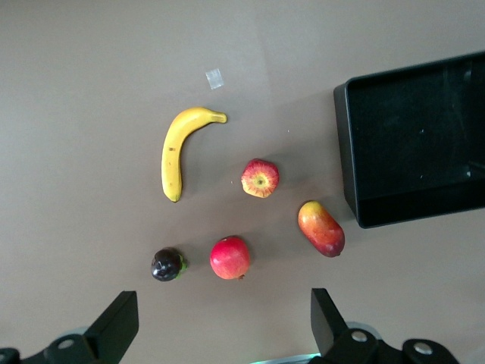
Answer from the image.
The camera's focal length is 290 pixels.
Query: Which side edge of the image is the small dark fruit at pixel (169, 263) close to, right or left?
Result: left
Query: To reach the small dark fruit at pixel (169, 263) from the image centre, should the gripper move towards or away from the image's left edge?
Result: towards
